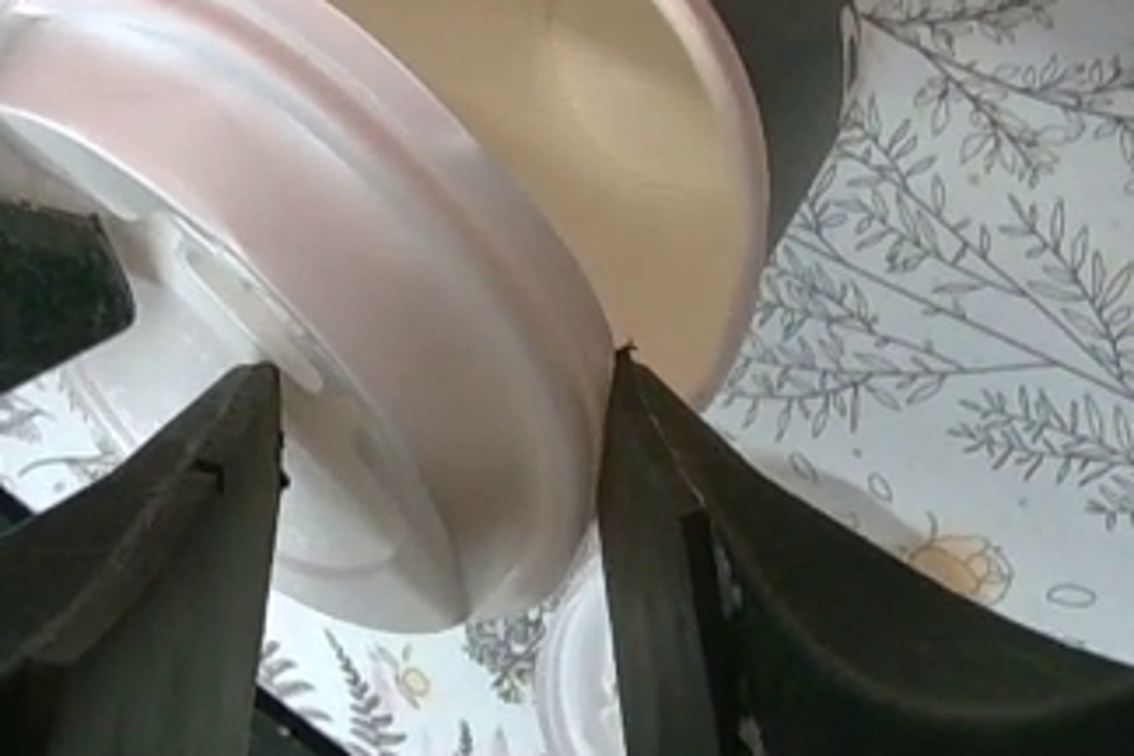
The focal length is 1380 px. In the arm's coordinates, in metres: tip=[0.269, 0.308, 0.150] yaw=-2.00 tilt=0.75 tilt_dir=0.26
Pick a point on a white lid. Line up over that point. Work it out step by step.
White lid: pixel (575, 673)
Spot straight below the gripper: (436, 391)
Gap right in the picture: about -0.037 m, after correcting for the viewing angle (in raw pixels, the point is right of the landing spot)
Gap up in the picture: about -0.127 m
Picture right, in the arm's axes = (cos(yaw), sin(yaw)) = (cos(-2.00), sin(-2.00)) = (-0.416, -0.909)
Picture up, in the arm's axes = (-sin(yaw), cos(yaw)) = (0.909, -0.416)
Move = gap right * picture right + gap up * picture up = -0.037 * (-0.416, -0.909) + (-0.127) * (0.909, -0.416) = (-0.100, 0.086) m
Target = tip + move = (0.269, 0.308) + (-0.100, 0.086) = (0.169, 0.394) m
Distance to move = sqrt((-0.100)^2 + 0.086^2) = 0.132 m
Lined up before moving (within 0.02 m)? 0.132 >= 0.02, so no
